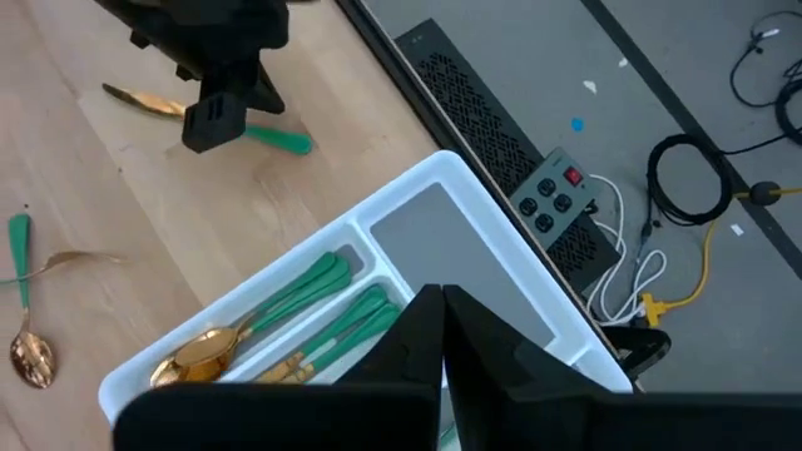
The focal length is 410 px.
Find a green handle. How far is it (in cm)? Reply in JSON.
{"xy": [371, 300], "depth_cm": 40.6}
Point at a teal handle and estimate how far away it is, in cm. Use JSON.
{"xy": [366, 332], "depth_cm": 40.1}
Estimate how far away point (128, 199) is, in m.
0.413
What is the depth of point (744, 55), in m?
1.611
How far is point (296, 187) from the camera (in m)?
0.433
